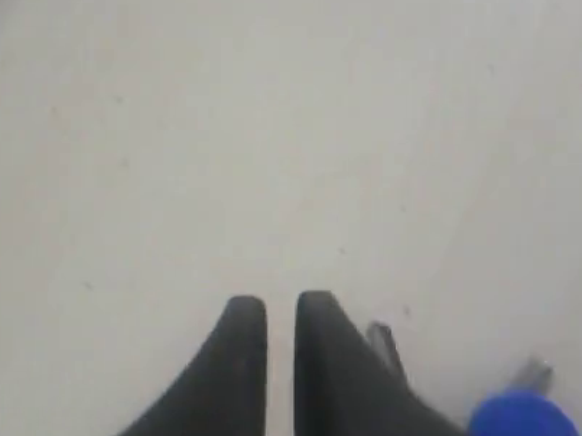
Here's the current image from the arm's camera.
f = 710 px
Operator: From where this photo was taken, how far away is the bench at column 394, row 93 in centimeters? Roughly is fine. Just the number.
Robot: 22
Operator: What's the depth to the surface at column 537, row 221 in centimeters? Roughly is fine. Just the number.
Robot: 20
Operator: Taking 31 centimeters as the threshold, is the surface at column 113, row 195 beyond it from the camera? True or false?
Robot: false
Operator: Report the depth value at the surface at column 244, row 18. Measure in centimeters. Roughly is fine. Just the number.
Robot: 23
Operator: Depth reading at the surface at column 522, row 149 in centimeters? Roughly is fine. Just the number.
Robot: 21
